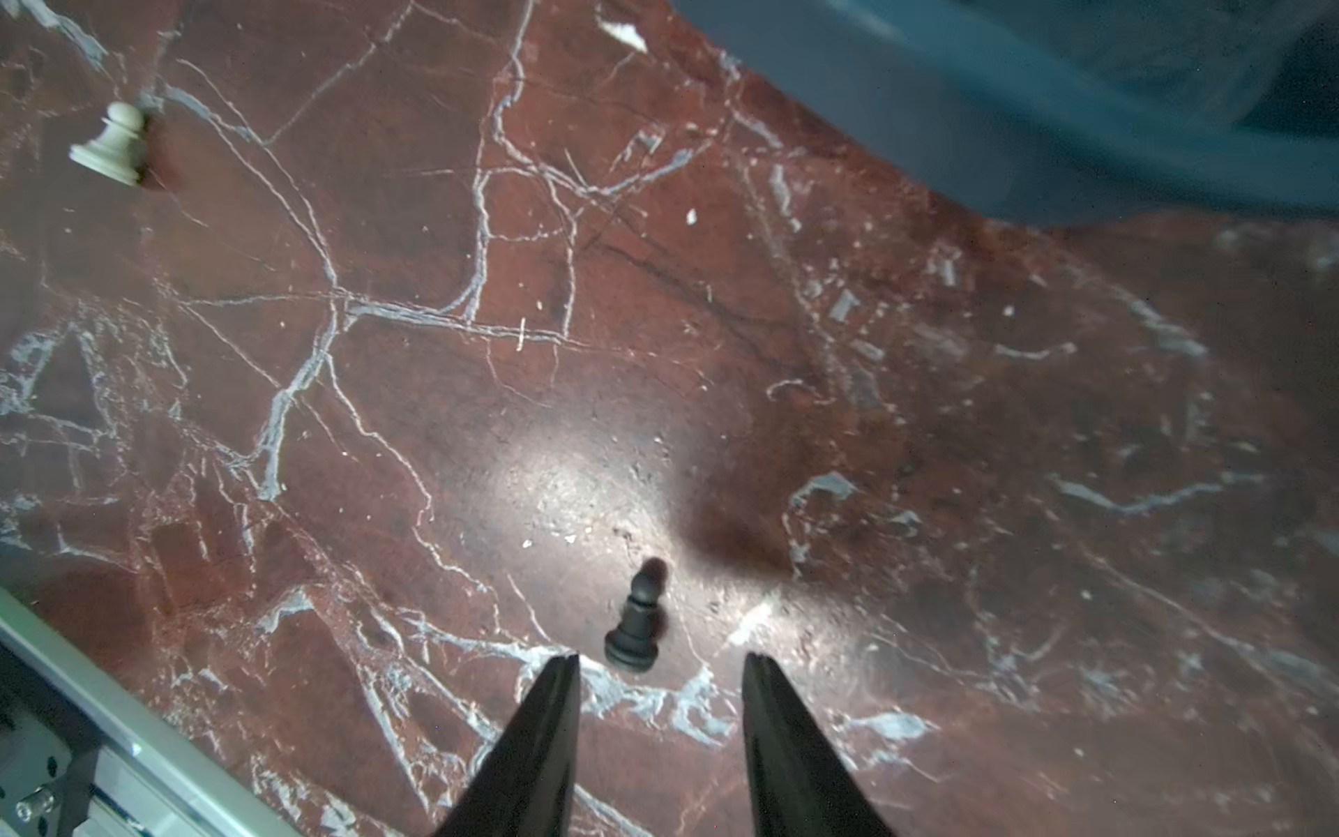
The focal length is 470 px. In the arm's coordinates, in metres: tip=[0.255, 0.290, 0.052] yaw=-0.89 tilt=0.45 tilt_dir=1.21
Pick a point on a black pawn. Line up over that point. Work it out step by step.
Black pawn: pixel (630, 643)
Going straight down, the gripper lands at: (694, 587)
Error right in the image ≈ -0.016 m
Error up in the image ≈ -0.012 m
Image right, in the arm's axes = (cos(yaw), sin(yaw)) = (cos(-0.89), sin(-0.89)) = (0.629, -0.777)
Image up, in the arm's axes = (-sin(yaw), cos(yaw)) = (0.777, 0.629)
Move = error right · image right + error up · image up = -0.016 · (0.629, -0.777) + (-0.012) · (0.777, 0.629) = (-0.019, 0.005) m
Goal = tip + move = (0.255, 0.290) + (-0.019, 0.005) = (0.236, 0.295) m
Length of the move = √((-0.019)² + 0.005²) = 0.01965 m
Lined up before the move (within 0.02 m)? 0.01965 < 0.02, so yes
